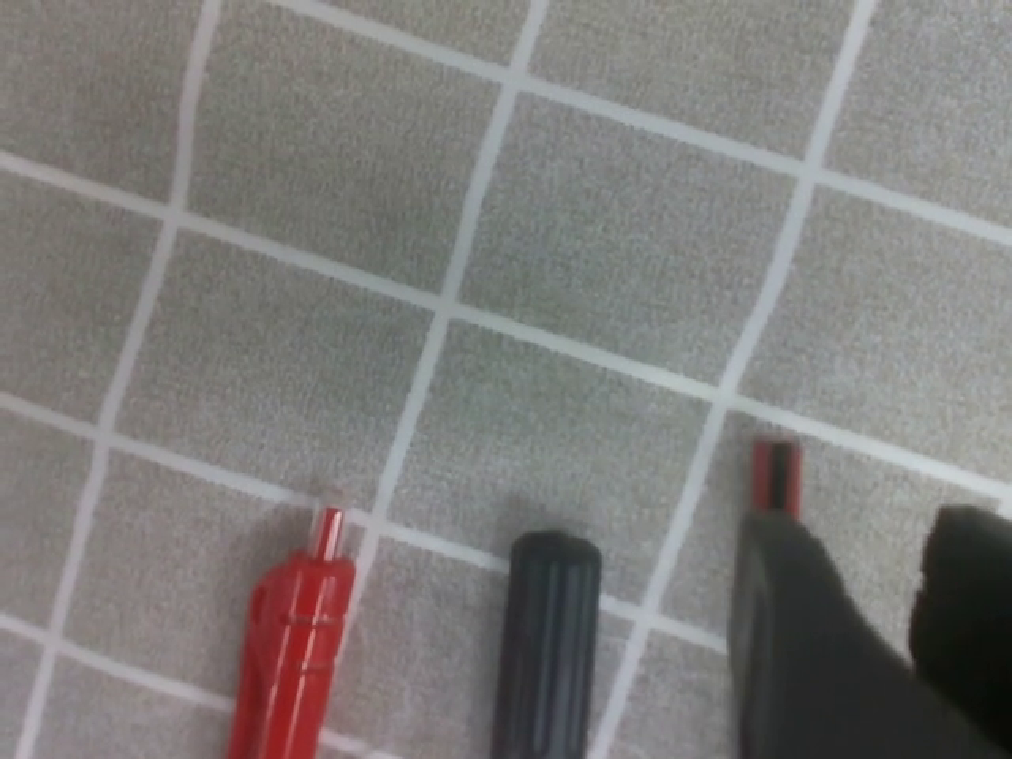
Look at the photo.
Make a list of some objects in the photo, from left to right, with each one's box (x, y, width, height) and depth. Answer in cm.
- red pen: [226, 508, 130, 251]; 16.3 cm
- red and black stick: [751, 438, 51, 81]; 15.8 cm

